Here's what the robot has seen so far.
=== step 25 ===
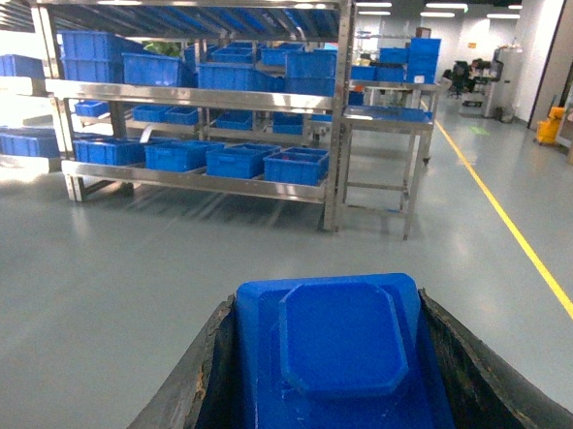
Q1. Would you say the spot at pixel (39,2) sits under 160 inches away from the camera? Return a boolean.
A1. true

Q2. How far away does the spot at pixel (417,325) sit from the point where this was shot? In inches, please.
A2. Somewhere near 3.1 inches.

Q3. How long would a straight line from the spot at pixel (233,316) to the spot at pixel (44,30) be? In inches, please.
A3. It's about 117.3 inches.

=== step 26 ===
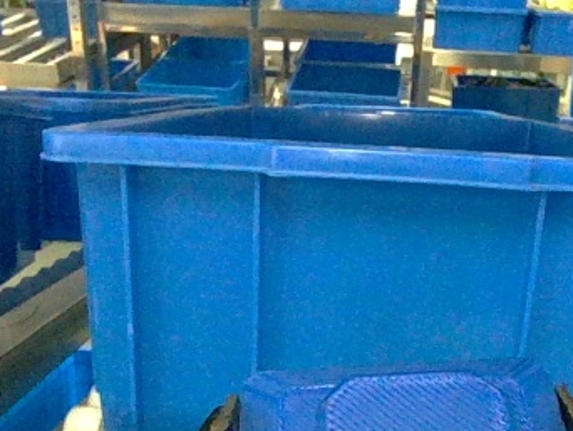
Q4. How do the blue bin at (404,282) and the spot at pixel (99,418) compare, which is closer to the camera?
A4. Going with the blue bin at (404,282).

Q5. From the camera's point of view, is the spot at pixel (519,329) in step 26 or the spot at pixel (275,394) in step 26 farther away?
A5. The spot at pixel (519,329) in step 26 is farther.

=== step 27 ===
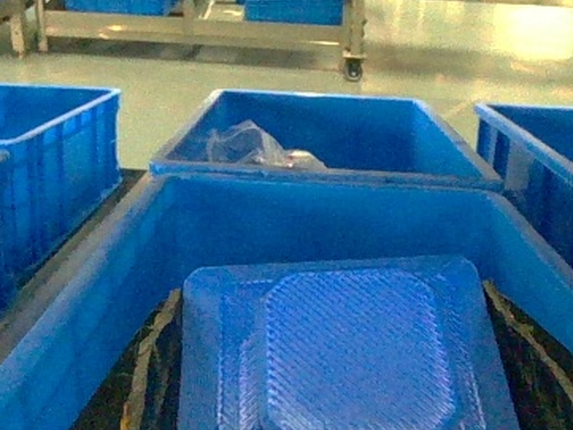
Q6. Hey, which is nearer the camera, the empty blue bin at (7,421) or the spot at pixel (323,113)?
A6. Looks like the empty blue bin at (7,421).

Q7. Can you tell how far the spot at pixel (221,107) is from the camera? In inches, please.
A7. That's 39.5 inches.

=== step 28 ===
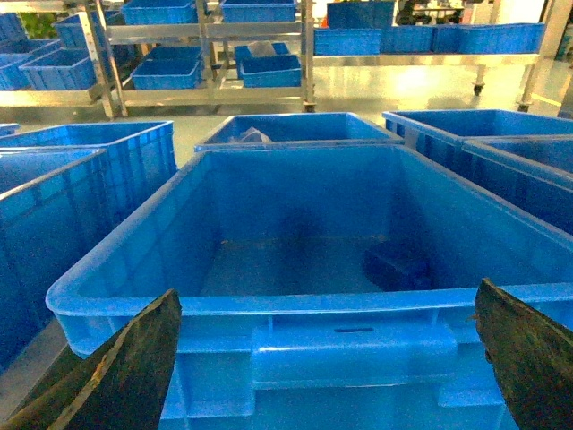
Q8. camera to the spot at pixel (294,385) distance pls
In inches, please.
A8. Its depth is about 7.0 inches.

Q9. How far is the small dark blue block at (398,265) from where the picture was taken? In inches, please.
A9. It's 16.9 inches away.

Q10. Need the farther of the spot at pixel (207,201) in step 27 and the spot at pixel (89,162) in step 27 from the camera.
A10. the spot at pixel (89,162) in step 27

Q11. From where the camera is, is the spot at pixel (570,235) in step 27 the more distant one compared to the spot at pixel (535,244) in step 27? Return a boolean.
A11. true

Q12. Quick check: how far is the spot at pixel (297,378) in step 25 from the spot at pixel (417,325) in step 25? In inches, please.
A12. I get 1.1 inches.

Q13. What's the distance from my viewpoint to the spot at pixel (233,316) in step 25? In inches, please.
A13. Approximately 3.0 inches.

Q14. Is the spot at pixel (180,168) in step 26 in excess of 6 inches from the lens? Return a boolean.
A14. true

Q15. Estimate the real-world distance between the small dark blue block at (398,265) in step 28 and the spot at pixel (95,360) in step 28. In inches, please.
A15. Looks like 15.5 inches.

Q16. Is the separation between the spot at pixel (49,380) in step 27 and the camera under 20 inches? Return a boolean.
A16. true

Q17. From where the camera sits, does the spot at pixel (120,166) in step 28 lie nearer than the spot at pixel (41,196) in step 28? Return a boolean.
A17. false

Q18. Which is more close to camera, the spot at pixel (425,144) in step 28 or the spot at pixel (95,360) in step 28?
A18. Should be the spot at pixel (95,360) in step 28.

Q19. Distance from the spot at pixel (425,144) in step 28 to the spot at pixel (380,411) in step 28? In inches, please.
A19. 24.6 inches or so.

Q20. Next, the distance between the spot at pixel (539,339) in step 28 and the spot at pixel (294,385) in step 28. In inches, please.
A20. 4.9 inches

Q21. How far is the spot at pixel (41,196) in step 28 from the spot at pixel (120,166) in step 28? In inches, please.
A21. About 10.4 inches, straight-line.

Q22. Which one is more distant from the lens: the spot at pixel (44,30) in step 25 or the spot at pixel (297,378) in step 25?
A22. It would be the spot at pixel (44,30) in step 25.

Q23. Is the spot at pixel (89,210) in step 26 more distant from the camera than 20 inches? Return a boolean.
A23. false

